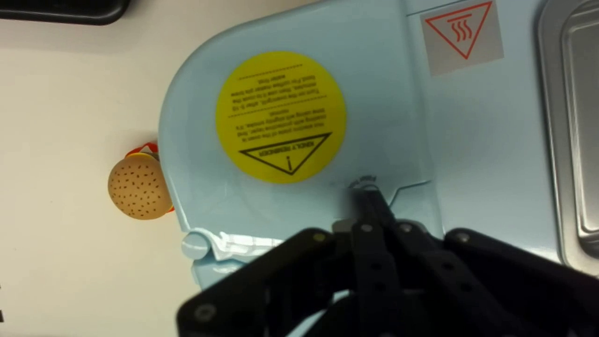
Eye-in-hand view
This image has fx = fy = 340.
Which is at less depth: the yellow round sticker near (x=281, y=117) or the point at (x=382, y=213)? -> The point at (x=382, y=213).
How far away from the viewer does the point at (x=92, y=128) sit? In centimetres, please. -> 38.0 centimetres.
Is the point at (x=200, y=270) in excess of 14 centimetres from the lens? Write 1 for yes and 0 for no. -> 1
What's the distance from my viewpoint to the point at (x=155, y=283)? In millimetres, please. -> 419 millimetres.
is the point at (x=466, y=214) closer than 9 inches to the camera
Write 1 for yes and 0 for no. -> 1
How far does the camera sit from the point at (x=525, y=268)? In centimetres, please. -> 10.3 centimetres.
